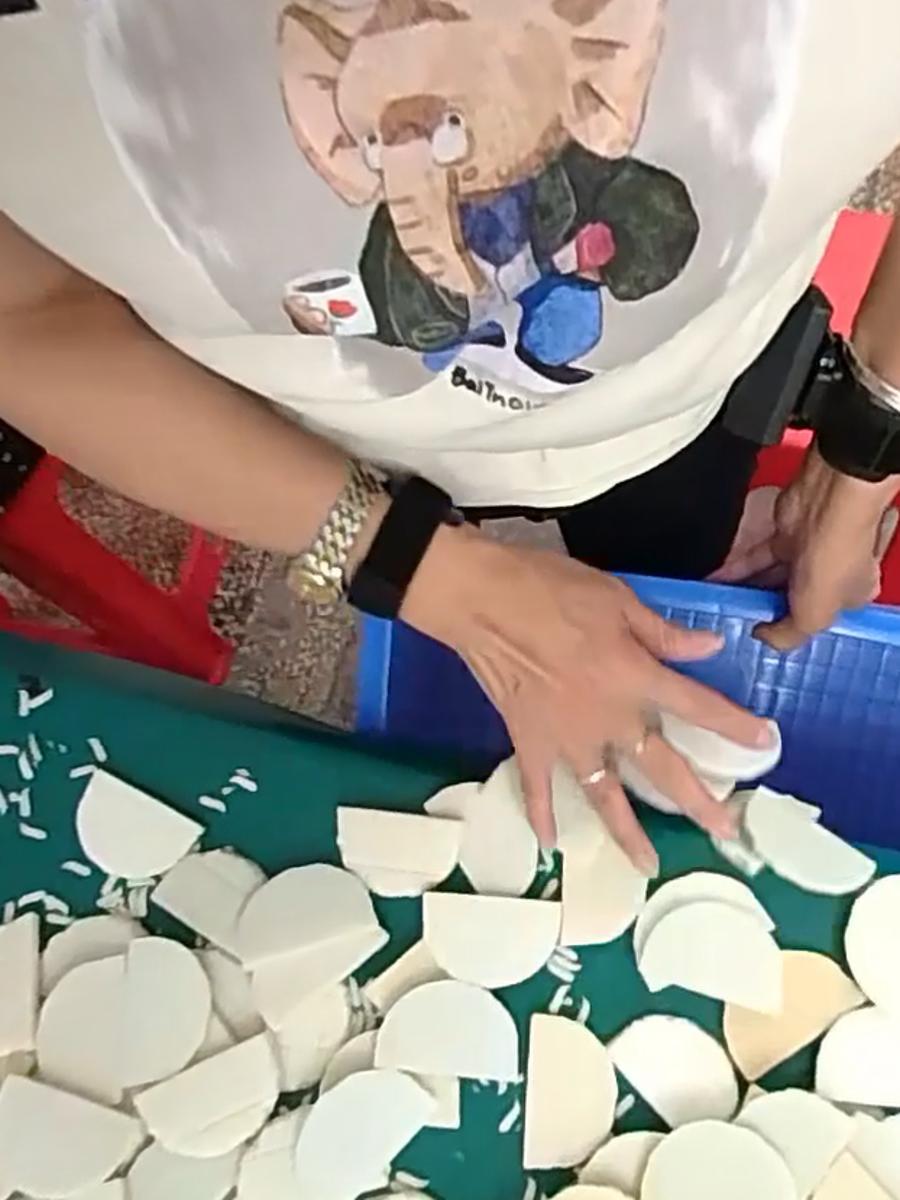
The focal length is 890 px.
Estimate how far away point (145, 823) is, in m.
0.473
